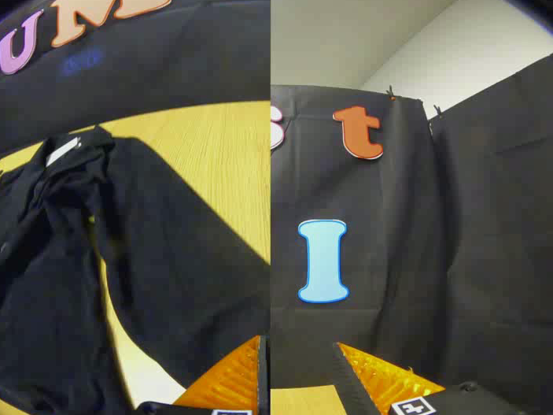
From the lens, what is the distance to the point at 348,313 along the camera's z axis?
77.9cm

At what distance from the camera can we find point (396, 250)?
33.94 inches

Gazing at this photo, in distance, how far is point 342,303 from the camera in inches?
31.23

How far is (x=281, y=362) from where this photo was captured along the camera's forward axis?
71.5 cm

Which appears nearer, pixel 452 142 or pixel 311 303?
pixel 311 303

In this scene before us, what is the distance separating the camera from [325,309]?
2.590 feet

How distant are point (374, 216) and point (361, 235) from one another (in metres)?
0.099

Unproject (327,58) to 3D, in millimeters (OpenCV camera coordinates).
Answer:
(612, -2040, 2575)

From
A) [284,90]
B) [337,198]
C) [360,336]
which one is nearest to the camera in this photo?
[360,336]

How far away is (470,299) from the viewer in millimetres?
732

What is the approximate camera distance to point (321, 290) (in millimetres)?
815

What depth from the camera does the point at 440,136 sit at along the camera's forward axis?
114.1 cm

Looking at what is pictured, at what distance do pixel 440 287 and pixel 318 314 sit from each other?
527mm

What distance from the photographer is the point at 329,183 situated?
0.972 meters

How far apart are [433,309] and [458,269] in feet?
0.700

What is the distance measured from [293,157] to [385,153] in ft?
1.319

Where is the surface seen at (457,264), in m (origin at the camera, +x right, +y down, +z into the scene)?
(0.754, 0.222, 0.861)

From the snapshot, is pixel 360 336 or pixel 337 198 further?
pixel 337 198

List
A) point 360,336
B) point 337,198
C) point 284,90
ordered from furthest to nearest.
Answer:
point 284,90
point 337,198
point 360,336

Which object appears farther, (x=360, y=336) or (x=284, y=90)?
(x=284, y=90)

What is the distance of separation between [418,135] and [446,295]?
82.4 centimetres

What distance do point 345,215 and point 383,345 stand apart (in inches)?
21.84

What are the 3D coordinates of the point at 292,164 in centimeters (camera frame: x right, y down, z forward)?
(6.3, -19.2, 101.0)
